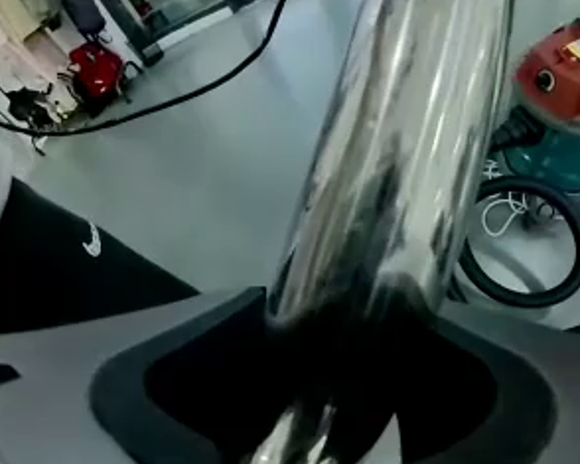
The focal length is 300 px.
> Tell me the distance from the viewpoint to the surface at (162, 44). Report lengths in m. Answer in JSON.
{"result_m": 2.20}
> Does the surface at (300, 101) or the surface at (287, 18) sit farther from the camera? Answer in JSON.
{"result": "surface at (287, 18)"}
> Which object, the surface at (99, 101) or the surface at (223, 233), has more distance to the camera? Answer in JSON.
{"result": "surface at (99, 101)"}
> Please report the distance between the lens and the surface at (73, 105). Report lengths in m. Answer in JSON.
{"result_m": 1.98}
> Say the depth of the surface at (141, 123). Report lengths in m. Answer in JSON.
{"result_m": 1.71}
